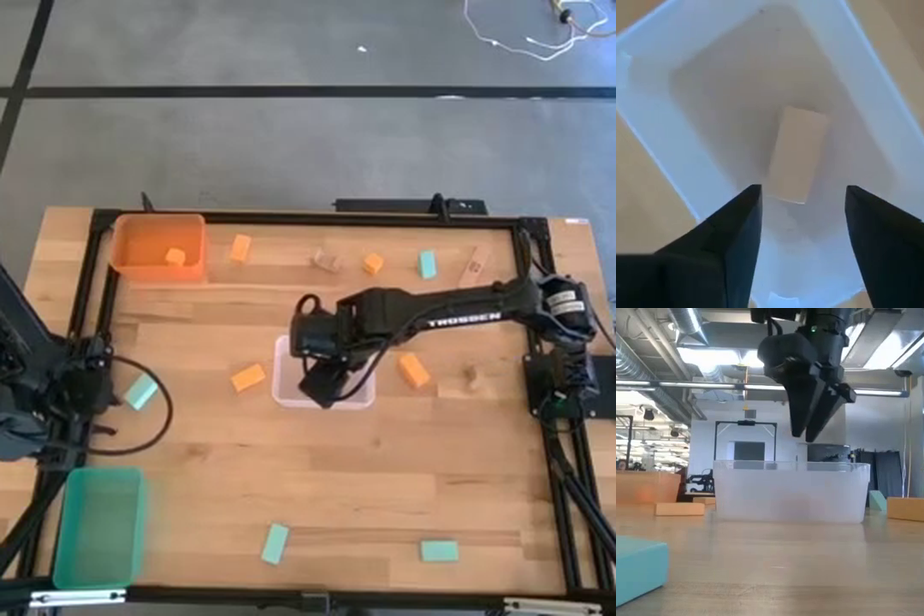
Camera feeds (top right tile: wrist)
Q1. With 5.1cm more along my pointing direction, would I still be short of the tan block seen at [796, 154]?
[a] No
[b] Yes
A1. b

